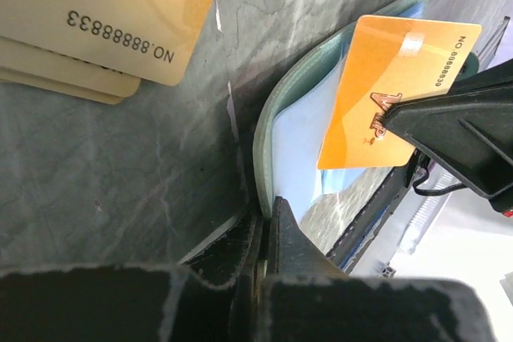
Prompt: Does the orange-gold rectangular plastic card located at [406, 56] appear on the left or right relative to the tool tip?
Response: right

Prompt: What is the forward (approach-axis) distance from the jaw tips to the orange-gold rectangular plastic card located at [406, 56] (millimeters)? Number only.
Response: 49

